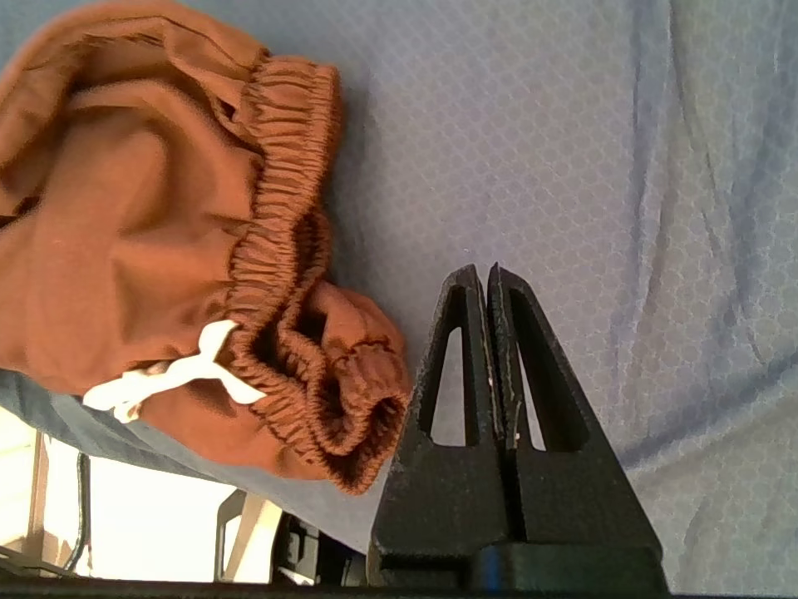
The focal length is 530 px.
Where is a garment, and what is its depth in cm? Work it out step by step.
Pixel: (115, 223)
Edges: (100, 384), (238, 30)
Size in pixels = √((238 - 100)² + (384 - 30)²) = 380 px
True size ≈ 20.8 cm
Distance from the camera = focal length · true size / size in pixels = 530 · 20.8 / 380 = 29.0 cm
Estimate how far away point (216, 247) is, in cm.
26.1
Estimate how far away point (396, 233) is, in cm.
27.2
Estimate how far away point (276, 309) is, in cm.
24.8
